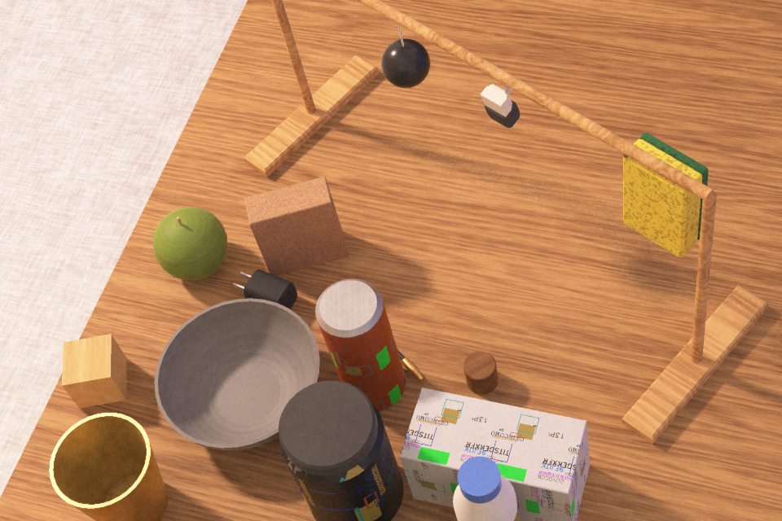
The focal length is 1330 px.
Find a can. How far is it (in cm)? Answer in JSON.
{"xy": [362, 340], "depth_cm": 102.0}
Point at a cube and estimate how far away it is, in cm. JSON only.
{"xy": [94, 371], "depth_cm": 113.4}
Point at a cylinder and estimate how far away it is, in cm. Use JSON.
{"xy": [481, 373], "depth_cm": 109.5}
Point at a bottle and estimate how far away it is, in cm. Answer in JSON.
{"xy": [484, 492], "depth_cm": 91.8}
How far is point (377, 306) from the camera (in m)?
1.020
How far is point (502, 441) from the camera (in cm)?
100.0
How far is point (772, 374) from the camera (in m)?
1.085
